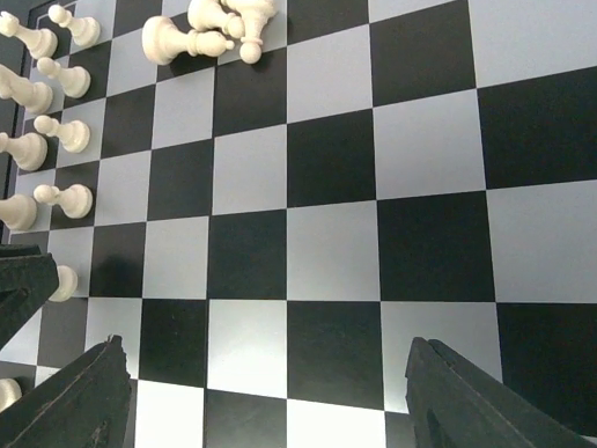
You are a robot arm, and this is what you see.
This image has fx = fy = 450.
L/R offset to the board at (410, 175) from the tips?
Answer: 4.4 cm to the right
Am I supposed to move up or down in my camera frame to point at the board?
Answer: up
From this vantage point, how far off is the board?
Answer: 14.0 cm
